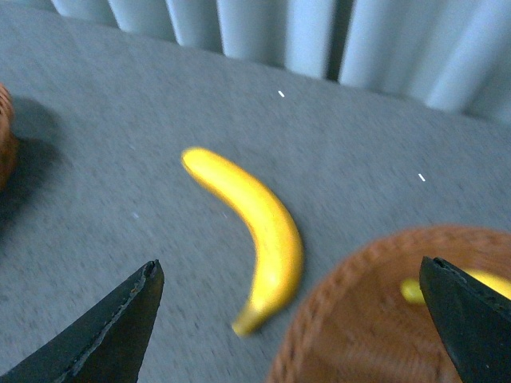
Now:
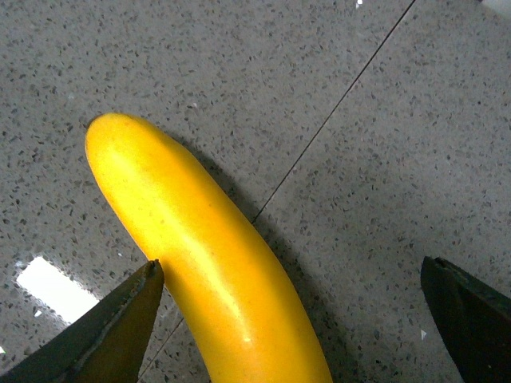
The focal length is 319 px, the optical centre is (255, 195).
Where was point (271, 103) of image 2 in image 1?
[251, 140]
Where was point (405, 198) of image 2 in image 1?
[316, 163]
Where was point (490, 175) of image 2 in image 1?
[353, 148]
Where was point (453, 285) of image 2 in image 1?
on the gripper
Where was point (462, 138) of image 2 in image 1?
[338, 136]
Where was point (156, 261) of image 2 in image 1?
on the gripper
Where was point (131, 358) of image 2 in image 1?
on the gripper
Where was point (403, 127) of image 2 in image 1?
[310, 137]
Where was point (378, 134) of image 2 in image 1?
[300, 142]
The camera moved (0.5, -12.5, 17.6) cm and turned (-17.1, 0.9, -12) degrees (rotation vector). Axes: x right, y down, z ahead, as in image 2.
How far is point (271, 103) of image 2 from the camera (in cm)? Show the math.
Same point in image 1: (251, 140)
Lens distortion: small
Without the rotation = (251, 140) rotated by (17.1, -0.9, 12) degrees = (269, 34)
Shift in y = 34 − 103 = -69 px
Pixels from centre = 34 − 195 = -161 px
Depth = (focal length × move down − pixels from centre × move ahead) ÷ shift = (319 × (-12.5) − (-161) × 17.6) ÷ (-69) = (-3987.5 − (-2833.6)) ÷ (-69) = -1153.9 ÷ (-69) = 16.7 cm
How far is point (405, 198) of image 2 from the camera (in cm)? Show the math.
Same point in image 1: (316, 163)
Lens distortion: small
Without the rotation = (316, 163) rotated by (17.1, -0.9, 12) degrees = (331, 76)
Shift in y = 76 − 198 = -122 px
Pixels from centre = 76 − 195 = -119 px
Depth = (focal length × move down − pixels from centre × move ahead) ÷ shift = (319 × (-12.5) − (-119) × 17.6) ÷ (-122) = (-3987.5 − (-2094.4)) ÷ (-122) = -1893.1 ÷ (-122) = 15.5 cm
